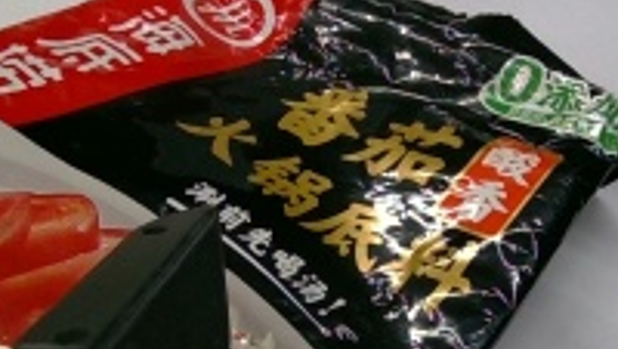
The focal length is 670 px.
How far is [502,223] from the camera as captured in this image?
0.137 metres

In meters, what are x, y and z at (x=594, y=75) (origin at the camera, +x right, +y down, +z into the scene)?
(0.102, -0.035, 0.228)

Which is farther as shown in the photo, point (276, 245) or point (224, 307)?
point (276, 245)

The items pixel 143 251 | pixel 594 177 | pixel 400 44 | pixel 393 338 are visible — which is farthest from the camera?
pixel 400 44

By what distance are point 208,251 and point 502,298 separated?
6.4 centimetres

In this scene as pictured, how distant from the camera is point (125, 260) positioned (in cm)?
8.2

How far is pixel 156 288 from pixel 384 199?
80mm

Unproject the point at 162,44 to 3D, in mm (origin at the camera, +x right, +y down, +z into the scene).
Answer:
(-36, -33, 178)

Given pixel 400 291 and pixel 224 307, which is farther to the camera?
pixel 400 291

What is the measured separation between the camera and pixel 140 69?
16.9cm

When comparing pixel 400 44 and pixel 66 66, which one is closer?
pixel 66 66

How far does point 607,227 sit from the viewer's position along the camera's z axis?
17.9 centimetres

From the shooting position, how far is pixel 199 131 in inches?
6.25

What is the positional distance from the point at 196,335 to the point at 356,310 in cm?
4.8

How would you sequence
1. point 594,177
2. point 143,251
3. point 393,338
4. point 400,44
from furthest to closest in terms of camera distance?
point 400,44 → point 594,177 → point 393,338 → point 143,251

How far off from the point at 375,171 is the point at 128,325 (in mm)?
94

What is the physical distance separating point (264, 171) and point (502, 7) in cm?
14.7

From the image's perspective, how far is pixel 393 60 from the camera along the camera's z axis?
182mm

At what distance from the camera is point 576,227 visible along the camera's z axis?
0.587 ft

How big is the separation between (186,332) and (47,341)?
19 mm

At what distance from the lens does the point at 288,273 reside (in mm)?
132

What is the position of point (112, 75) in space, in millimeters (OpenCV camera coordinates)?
(-44, -23, 164)

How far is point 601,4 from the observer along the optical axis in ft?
0.854
